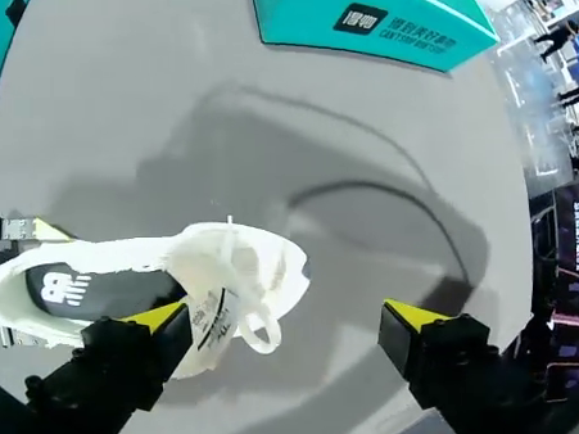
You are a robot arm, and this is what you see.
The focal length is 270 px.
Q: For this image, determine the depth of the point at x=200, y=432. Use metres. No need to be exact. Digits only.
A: 0.24
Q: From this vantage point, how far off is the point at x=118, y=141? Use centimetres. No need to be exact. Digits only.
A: 24
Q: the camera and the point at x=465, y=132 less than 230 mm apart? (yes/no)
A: no
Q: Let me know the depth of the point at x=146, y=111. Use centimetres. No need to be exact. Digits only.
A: 25
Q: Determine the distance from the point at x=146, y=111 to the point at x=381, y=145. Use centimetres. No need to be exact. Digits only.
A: 29
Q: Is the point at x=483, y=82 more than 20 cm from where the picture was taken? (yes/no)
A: yes
